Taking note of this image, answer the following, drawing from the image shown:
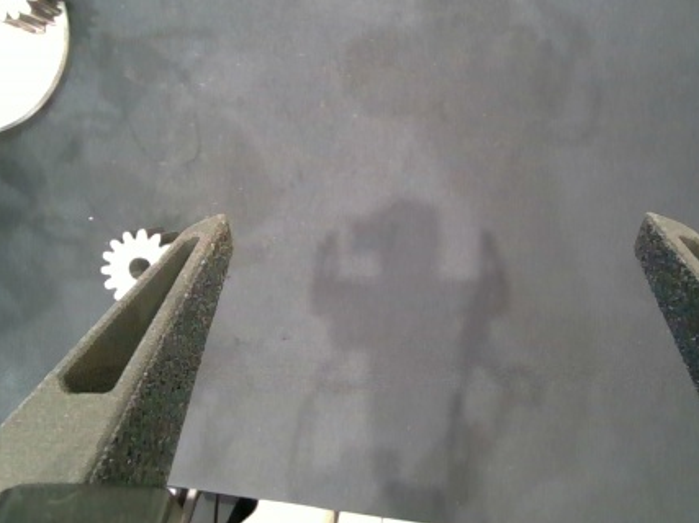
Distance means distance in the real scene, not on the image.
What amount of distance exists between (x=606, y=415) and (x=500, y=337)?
0.097 meters

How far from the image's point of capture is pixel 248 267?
372 millimetres

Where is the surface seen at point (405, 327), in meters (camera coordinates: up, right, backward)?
(-0.046, 0.039, -0.370)

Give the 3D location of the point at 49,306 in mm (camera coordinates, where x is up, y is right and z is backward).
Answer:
(-31, -208, -385)

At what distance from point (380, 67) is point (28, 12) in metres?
0.215

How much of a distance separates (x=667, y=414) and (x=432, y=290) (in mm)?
192

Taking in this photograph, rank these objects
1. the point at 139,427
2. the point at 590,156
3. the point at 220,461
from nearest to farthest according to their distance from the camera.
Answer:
the point at 139,427 → the point at 590,156 → the point at 220,461

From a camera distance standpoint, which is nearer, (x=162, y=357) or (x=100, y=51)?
(x=162, y=357)

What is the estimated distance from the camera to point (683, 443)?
14.47 inches

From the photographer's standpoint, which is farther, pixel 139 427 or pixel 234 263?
pixel 234 263

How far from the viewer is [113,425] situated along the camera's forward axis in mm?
74

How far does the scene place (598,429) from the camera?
370 millimetres

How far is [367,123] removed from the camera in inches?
13.95

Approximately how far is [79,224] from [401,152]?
0.742 feet

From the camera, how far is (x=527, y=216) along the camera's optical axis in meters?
0.355

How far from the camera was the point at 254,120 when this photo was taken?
0.359 m

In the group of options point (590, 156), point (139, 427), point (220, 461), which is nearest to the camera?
point (139, 427)

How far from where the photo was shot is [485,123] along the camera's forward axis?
1.146 ft

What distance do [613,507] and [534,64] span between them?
322 millimetres

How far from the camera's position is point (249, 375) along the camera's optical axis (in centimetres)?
38.2

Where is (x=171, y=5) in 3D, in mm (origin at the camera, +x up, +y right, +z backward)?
(168, -116, -353)

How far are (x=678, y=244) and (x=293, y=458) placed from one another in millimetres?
335
